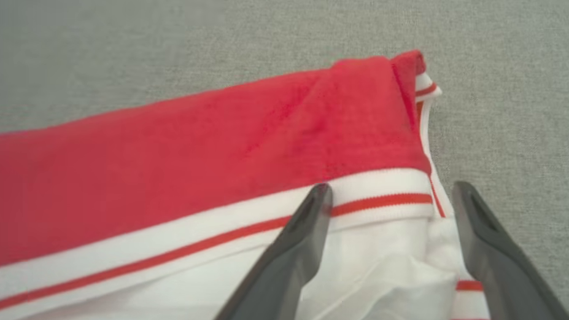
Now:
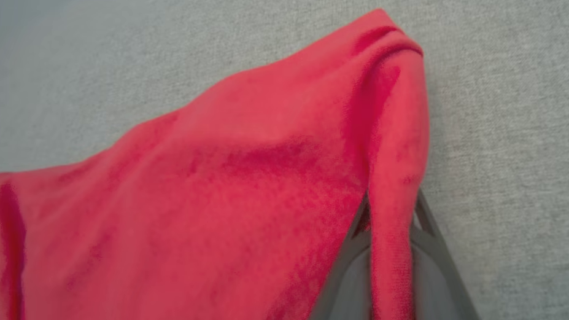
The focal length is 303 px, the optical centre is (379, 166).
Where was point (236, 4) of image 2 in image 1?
[239, 15]
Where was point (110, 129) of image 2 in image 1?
[74, 93]
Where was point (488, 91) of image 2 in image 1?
[449, 136]
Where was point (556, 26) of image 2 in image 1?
[506, 100]
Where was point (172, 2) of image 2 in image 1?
out of view
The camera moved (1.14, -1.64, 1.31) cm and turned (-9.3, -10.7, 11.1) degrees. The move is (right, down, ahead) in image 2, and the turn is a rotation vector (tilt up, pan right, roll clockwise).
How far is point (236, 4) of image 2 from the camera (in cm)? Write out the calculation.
Match in image 1: (239, 15)
Lens distortion: small
With the camera's turn undone = (239, 15) rotated by (9.3, 10.7, -11.1) degrees = (263, -11)
Disparity in x = 263 - 236 = 27 px
Pixels from centre = 263 - 379 = -116 px
Depth = (focal length × move right - pixels from centre × move ahead) / disparity = (303 × 1.14 - (-116) × 1.31) / 27 = (345.42 - (-151.96)) / 27 = 497.38 / 27 = 18.4 cm
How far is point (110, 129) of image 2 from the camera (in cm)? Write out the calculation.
Match in image 1: (74, 93)
Lens distortion: too large to triangulate
Depth ≈ 17.1 cm
